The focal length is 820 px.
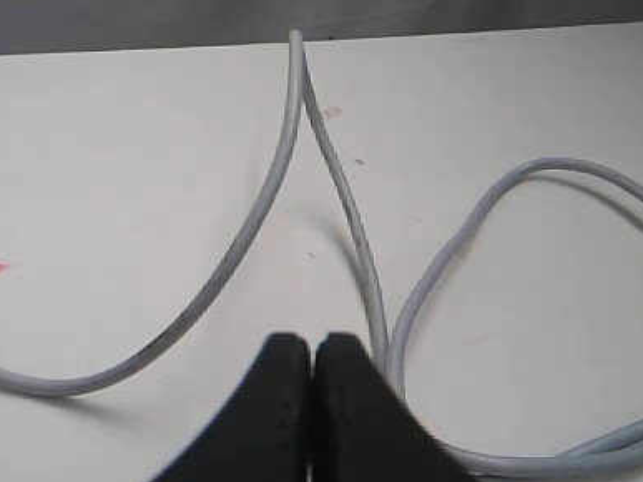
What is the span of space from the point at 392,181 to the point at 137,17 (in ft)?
1.807

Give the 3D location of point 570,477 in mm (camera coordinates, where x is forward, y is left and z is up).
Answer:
(327, -97, -92)

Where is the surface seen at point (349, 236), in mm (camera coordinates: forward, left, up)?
(456, -16, 2)

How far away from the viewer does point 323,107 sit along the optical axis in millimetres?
586

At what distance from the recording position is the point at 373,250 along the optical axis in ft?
1.463

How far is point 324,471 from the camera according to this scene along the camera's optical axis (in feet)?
0.322

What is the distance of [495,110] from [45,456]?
0.380 metres

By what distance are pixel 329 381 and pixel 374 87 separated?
20.73 inches

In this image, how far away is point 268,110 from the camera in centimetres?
58.2

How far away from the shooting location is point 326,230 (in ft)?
1.511

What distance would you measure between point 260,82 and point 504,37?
8.44 inches

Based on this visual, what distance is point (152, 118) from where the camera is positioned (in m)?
0.575

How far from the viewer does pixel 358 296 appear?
0.415 m

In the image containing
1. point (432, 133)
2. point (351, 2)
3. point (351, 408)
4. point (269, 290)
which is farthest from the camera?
point (351, 2)

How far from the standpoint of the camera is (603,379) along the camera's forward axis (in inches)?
14.56

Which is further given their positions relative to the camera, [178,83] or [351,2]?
[351,2]

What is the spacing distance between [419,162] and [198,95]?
184mm

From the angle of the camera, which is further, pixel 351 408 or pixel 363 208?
pixel 363 208

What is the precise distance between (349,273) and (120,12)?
621 mm

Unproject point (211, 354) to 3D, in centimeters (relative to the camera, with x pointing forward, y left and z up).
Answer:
(38.2, 5.1, -5.3)

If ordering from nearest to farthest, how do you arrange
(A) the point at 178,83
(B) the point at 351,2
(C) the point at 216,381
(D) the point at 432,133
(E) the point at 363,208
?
(C) the point at 216,381 → (E) the point at 363,208 → (D) the point at 432,133 → (A) the point at 178,83 → (B) the point at 351,2

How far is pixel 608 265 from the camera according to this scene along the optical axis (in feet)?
1.425

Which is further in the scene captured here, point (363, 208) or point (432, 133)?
point (432, 133)
